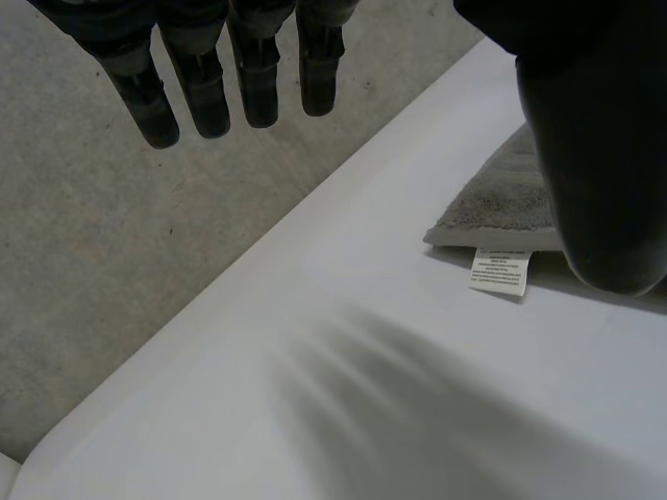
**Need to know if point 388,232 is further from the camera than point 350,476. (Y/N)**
Y

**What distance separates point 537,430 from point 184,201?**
Around 57cm

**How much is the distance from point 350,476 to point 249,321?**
Around 25cm

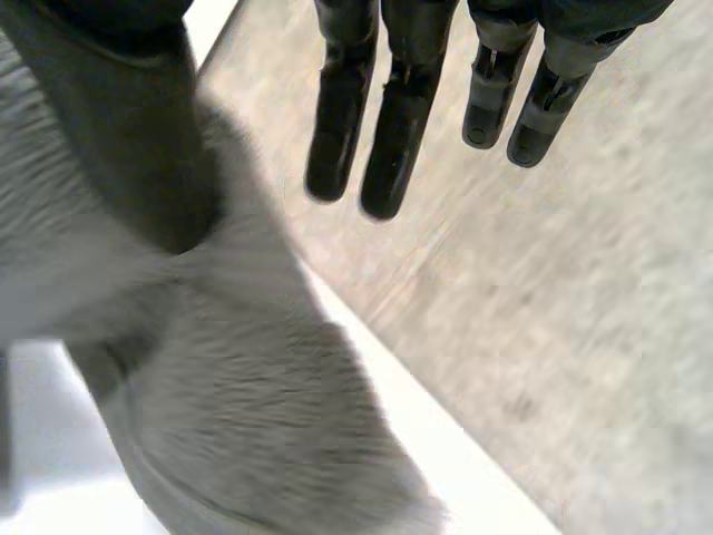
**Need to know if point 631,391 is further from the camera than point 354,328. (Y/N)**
N

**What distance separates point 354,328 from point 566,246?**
Around 27cm

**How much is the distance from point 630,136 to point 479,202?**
Around 17cm

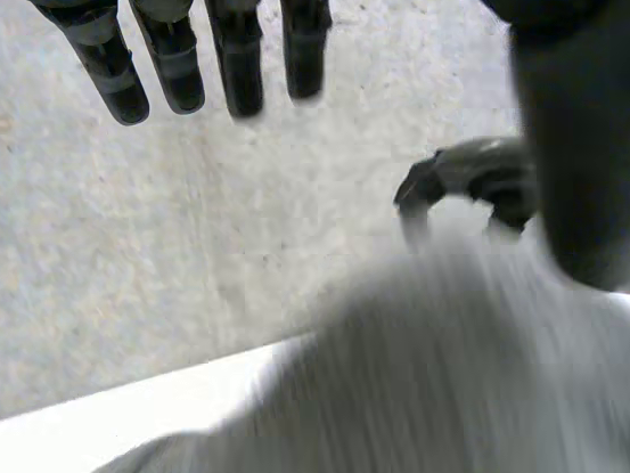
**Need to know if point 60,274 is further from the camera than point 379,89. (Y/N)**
N

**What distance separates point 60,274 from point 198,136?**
Around 30cm

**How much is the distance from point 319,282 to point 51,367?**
Around 45cm

